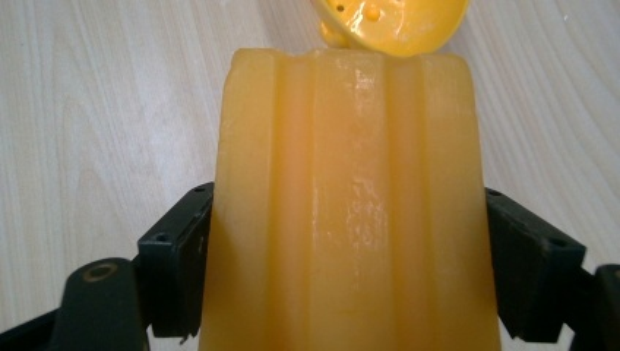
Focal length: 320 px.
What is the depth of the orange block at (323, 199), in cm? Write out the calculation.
Real size ≈ 6.6 cm
Edges: (214, 199), (484, 199)
Size in pixels = 484 - 214 = 270 px
Distance = focal length * real size / size in pixels = 320 * 6.6 / 270 = 7.8 cm
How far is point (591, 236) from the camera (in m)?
0.176
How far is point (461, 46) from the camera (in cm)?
19.4
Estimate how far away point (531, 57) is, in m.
0.194
